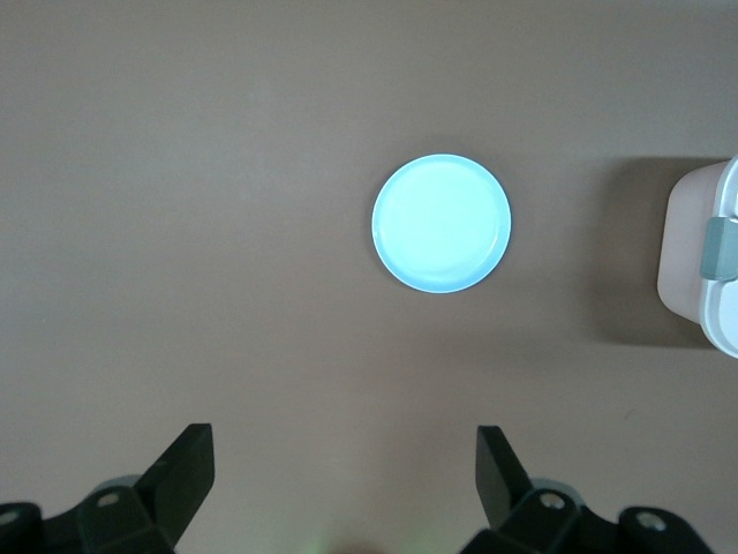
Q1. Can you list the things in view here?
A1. There is a round light blue object, part of a pale container with a clip on its lid, and two black gripper fingers.

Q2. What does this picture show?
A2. It shows a robot gripper's view of a plain greyish surface with a round light blue object on it and a pale lidded container partly visible at the right edge.

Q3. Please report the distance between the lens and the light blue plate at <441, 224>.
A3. 0.614 m

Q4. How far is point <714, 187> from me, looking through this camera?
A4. 0.478 m

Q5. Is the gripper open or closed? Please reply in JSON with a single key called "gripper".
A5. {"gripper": "open"}

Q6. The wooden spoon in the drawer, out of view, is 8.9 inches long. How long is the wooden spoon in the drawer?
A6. 8.9 inches

